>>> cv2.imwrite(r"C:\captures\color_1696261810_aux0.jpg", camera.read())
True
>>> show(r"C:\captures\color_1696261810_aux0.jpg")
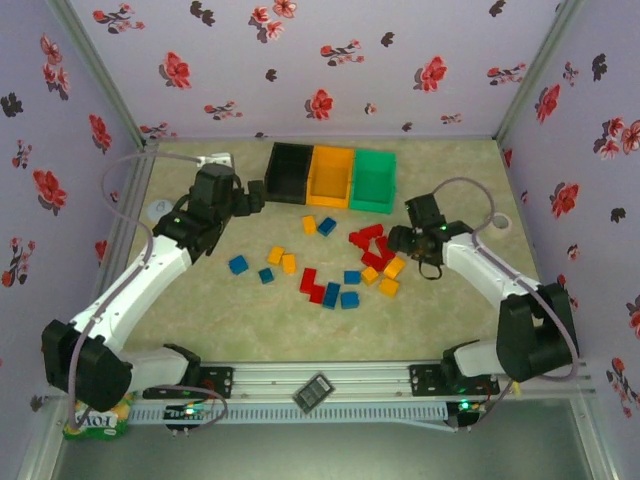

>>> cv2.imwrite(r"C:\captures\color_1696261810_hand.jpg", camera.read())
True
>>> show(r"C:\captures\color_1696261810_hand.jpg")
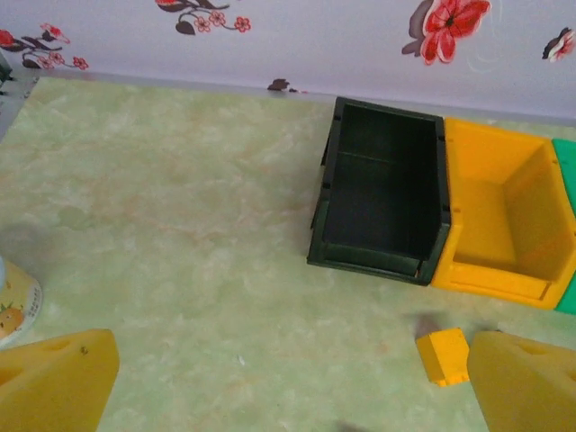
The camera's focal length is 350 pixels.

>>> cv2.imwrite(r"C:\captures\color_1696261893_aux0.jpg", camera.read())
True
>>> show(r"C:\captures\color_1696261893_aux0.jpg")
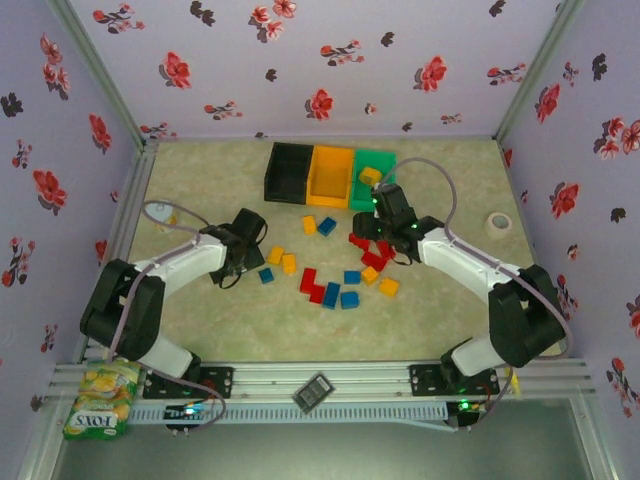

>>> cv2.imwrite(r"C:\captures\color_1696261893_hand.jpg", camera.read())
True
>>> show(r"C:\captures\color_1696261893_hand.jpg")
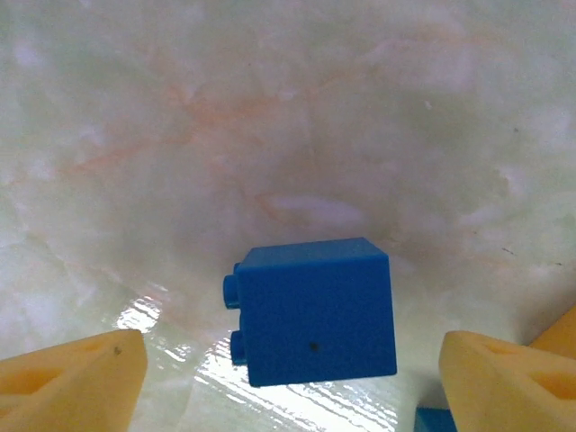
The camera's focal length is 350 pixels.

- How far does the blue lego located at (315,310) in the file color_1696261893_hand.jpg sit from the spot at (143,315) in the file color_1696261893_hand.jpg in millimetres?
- 67 mm
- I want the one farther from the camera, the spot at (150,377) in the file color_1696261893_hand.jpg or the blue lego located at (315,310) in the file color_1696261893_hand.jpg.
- The spot at (150,377) in the file color_1696261893_hand.jpg
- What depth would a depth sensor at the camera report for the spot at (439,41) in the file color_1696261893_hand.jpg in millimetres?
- 113 mm
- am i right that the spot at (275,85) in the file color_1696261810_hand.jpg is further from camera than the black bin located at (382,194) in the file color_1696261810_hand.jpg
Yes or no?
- Yes
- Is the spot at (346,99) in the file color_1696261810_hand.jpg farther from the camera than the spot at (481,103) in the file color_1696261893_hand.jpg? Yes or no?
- Yes
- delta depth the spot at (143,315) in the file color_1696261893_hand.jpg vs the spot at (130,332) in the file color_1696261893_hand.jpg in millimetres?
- 36 mm
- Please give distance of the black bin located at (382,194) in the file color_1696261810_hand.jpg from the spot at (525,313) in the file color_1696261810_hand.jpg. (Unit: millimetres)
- 192 mm
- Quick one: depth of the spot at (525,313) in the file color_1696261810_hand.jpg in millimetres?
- 361 mm
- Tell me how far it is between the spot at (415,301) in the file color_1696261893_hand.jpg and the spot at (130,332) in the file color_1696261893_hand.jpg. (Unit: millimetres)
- 89 mm
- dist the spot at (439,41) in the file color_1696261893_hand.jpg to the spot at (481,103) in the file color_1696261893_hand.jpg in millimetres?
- 24 mm
